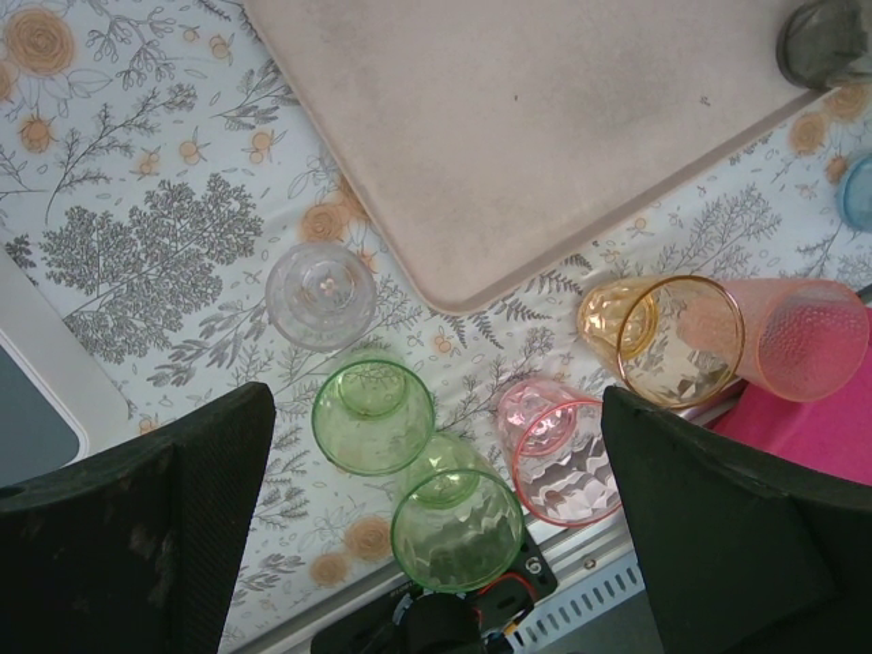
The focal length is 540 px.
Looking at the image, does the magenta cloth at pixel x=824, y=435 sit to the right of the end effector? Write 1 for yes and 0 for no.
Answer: 1
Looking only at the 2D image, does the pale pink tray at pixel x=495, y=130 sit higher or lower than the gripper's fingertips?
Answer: Higher.
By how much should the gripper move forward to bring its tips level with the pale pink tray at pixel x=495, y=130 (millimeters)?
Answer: 262 millimeters.
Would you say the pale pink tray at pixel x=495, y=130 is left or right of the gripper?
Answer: Right.
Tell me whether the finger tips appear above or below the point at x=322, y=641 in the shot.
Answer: Above.
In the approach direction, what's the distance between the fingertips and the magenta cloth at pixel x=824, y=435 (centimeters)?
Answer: 11.4 centimeters.
